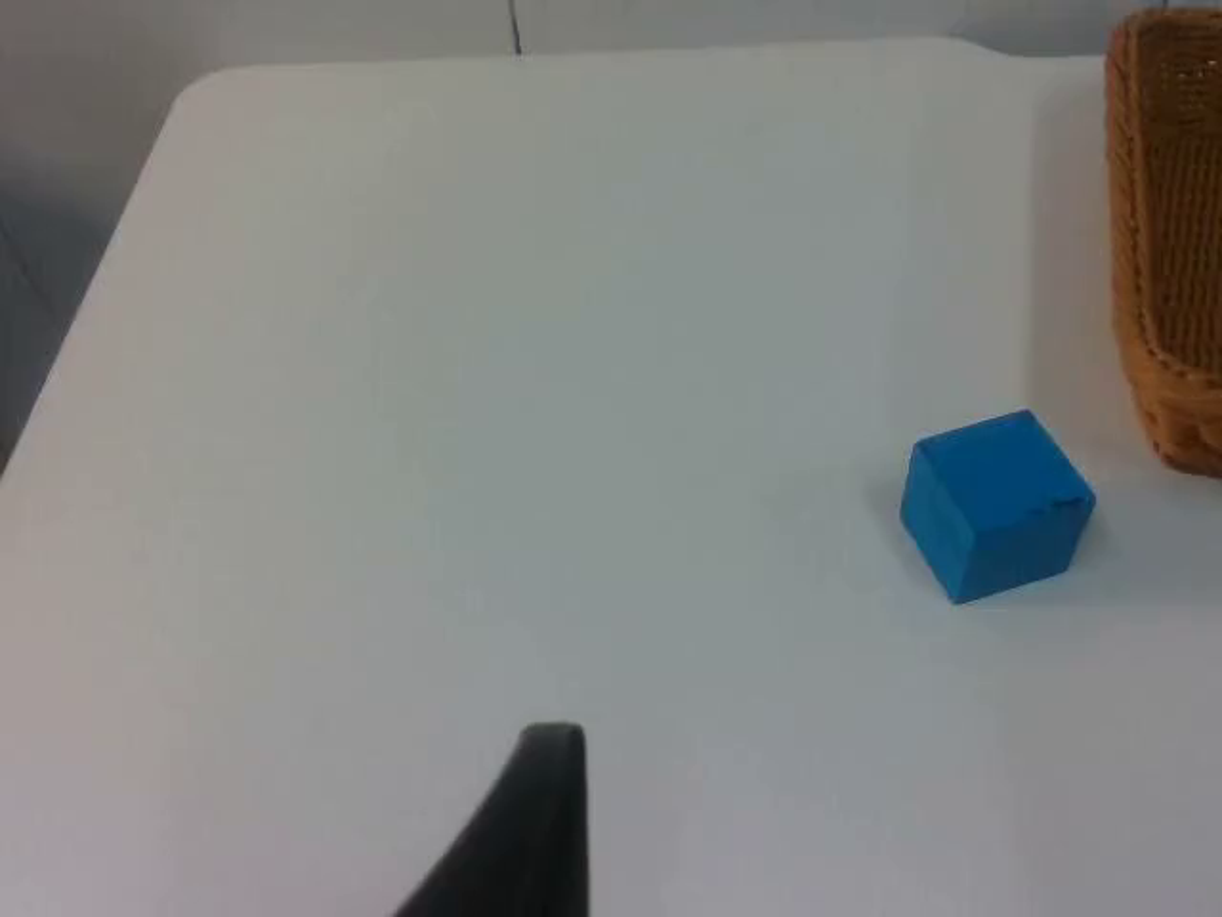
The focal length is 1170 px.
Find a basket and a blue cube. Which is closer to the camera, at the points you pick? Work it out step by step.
Basket: at (1169, 251), depth ≈ 57.4 cm
Blue cube: at (993, 503), depth ≈ 43.5 cm
Comparison: 43.5 < 57.4
Closer: blue cube
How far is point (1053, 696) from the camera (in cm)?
43.7
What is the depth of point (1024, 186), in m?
0.63
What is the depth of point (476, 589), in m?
0.48
